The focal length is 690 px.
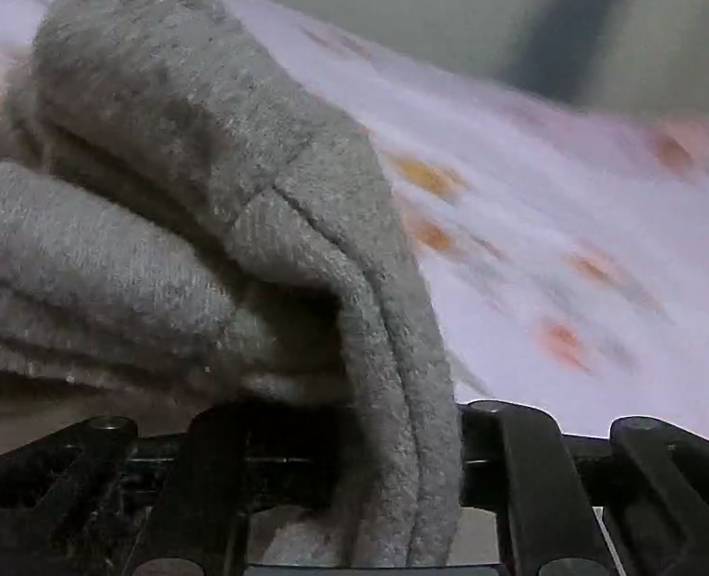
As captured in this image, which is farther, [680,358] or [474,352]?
[680,358]

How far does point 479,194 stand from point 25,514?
28.90 inches

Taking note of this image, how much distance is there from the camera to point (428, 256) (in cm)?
57.4

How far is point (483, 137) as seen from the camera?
3.235ft

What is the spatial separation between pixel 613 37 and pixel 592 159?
3.590ft

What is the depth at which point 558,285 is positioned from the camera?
64.1 cm

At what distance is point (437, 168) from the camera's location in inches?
31.04

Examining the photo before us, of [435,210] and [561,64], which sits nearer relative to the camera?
[435,210]

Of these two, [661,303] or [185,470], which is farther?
[661,303]

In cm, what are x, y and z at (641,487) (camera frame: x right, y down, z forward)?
(3.7, 2.7, 8.3)

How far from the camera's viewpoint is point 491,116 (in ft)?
3.640

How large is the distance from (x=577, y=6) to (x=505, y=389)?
1.766 meters

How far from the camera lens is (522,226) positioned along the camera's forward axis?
737mm

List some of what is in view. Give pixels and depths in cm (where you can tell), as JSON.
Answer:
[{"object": "pants", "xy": [188, 201]}, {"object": "sheet", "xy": [696, 238], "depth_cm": 88.2}]

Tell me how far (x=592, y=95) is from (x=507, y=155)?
136.0cm

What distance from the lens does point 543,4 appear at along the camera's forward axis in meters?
1.973

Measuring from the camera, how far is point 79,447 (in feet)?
0.298

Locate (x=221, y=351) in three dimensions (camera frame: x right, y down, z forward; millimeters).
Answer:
(-20, 10, 101)
